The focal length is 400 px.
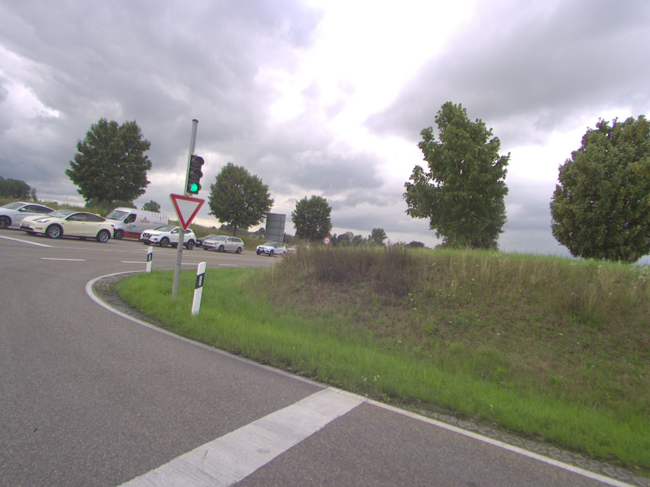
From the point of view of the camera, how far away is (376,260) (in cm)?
1036

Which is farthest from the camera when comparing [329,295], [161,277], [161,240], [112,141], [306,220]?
[306,220]

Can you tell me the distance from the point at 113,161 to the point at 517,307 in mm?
41963

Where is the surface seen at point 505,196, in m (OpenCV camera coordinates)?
(7.39, -1.85, 16.22)

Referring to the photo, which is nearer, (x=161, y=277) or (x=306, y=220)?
(x=161, y=277)

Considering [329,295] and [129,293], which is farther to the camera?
[329,295]

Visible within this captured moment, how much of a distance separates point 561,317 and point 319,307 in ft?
15.7

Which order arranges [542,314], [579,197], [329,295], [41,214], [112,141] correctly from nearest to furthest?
[542,314] < [329,295] < [41,214] < [579,197] < [112,141]

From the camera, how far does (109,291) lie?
29.8 feet

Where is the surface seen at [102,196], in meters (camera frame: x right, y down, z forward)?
(-23.39, -4.70, 43.04)

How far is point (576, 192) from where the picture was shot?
30.1 m

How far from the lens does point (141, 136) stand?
1681 inches

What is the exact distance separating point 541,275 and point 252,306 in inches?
248

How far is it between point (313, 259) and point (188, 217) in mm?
3498

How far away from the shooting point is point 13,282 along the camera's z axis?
8.47 meters

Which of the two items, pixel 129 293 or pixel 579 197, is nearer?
pixel 129 293

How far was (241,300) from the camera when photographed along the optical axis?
9.75 m

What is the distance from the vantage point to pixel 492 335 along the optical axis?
7051 mm

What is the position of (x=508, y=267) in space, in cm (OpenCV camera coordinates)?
(392, 49, 840)

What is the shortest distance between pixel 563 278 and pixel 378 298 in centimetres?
376

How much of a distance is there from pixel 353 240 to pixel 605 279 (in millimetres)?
6323

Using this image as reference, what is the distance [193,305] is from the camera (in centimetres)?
762

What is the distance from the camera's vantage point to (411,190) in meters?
17.2
